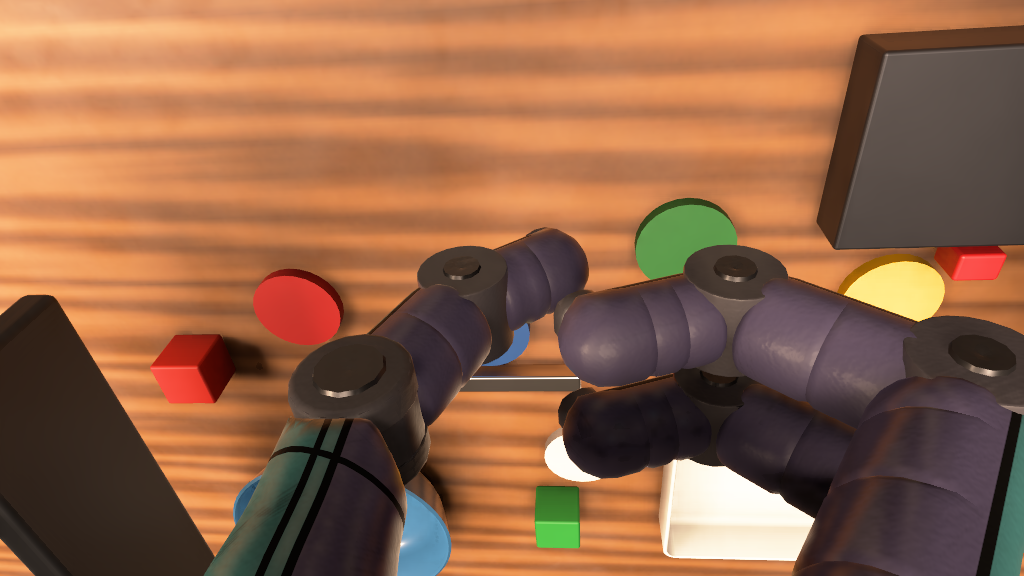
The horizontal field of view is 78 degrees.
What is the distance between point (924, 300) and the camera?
0.364 m

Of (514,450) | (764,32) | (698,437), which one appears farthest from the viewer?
(514,450)

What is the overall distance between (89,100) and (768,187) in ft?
1.204

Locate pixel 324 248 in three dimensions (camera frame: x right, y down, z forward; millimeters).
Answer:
(-114, -24, 382)

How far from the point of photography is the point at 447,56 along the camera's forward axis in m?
0.310

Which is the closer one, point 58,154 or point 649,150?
point 649,150

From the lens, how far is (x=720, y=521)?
0.504 m

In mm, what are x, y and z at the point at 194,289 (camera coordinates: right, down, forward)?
(-206, 1, 408)

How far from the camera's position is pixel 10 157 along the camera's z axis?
0.361 meters

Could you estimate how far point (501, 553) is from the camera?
561 mm

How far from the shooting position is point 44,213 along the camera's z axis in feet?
1.253

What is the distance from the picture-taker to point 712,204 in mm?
344

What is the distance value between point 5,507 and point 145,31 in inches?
10.67

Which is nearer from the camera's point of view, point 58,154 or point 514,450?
point 58,154

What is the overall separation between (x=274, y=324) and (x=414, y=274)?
0.335ft

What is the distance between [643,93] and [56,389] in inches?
10.64

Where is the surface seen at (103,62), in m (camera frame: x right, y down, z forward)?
(-0.210, -0.116, 0.325)

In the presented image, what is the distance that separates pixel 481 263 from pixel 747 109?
10.81 inches

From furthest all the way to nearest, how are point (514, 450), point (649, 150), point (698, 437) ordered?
1. point (514, 450)
2. point (649, 150)
3. point (698, 437)

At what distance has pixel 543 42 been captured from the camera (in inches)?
11.94

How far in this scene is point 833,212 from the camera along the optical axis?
32.3 cm

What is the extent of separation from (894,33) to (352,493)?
327 mm

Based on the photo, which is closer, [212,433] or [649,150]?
[649,150]
